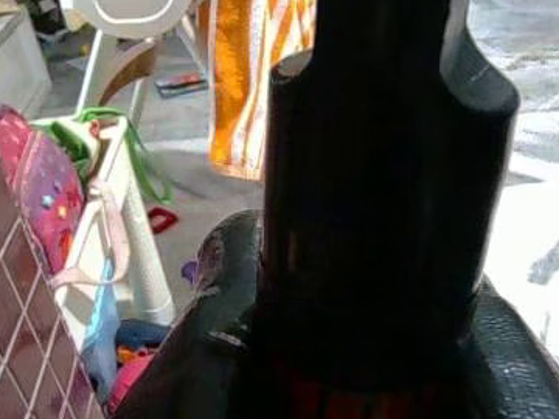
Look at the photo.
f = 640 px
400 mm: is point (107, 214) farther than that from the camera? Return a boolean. True
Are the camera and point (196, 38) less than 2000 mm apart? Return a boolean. True
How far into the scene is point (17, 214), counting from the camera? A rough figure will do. Roughly 462 mm
